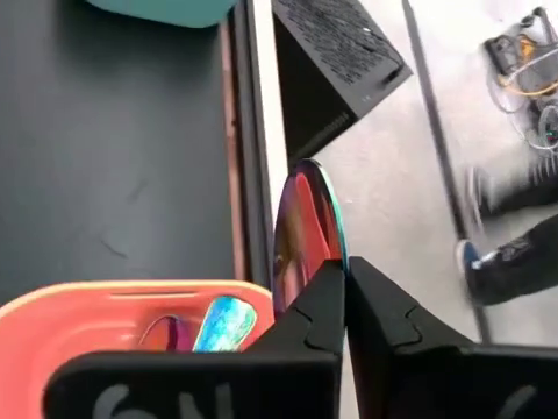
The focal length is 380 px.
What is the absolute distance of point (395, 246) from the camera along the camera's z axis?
1.446 metres

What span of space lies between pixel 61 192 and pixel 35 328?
9.8 centimetres

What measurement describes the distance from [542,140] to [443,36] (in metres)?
0.865

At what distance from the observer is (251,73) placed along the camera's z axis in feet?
1.061

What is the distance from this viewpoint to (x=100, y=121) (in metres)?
0.270

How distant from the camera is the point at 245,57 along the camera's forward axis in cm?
32.7

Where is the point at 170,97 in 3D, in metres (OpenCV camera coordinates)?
(-0.083, -0.087, 0.298)

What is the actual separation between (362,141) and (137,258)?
4.534 ft

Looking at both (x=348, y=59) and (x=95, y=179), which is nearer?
(x=95, y=179)

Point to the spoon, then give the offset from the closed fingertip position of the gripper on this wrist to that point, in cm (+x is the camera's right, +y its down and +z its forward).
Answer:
[306, 238], offset (-0.8, -0.9, 2.2)

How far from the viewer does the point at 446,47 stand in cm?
200.1

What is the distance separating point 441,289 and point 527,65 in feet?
5.235

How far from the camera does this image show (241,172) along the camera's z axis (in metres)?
0.306

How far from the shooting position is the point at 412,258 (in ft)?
4.811

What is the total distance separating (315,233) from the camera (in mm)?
122

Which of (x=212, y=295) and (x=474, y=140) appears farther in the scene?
(x=474, y=140)

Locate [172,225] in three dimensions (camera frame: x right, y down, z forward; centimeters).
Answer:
(-7.4, 1.1, 27.2)

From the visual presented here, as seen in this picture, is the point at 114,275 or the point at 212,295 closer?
the point at 212,295
